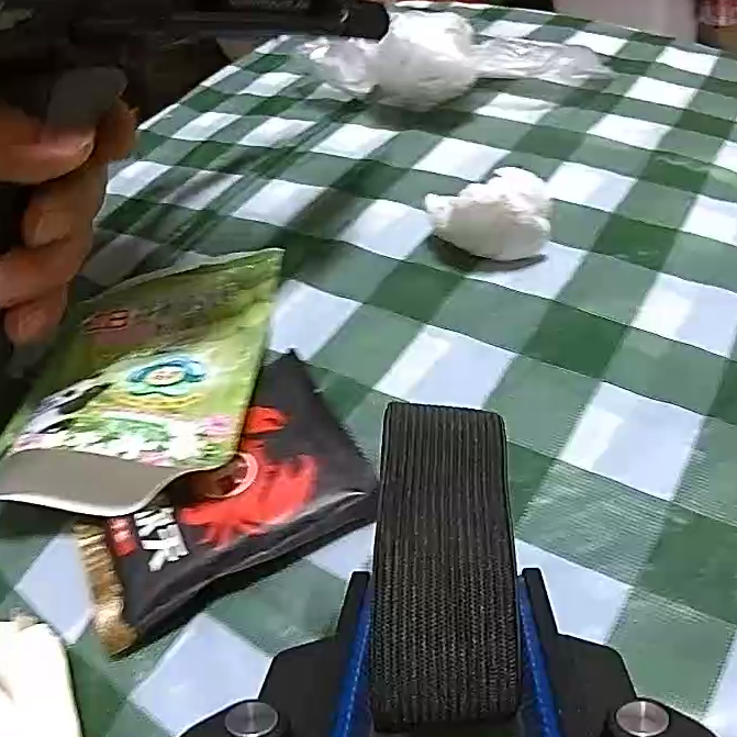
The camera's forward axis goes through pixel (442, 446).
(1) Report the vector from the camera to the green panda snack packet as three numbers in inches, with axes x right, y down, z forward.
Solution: (-3.5, -0.5, 7.5)
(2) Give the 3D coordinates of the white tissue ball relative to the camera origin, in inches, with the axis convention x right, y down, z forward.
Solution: (0.7, -2.9, 8.7)
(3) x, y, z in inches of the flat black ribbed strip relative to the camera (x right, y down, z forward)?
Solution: (0.0, 0.9, 4.5)
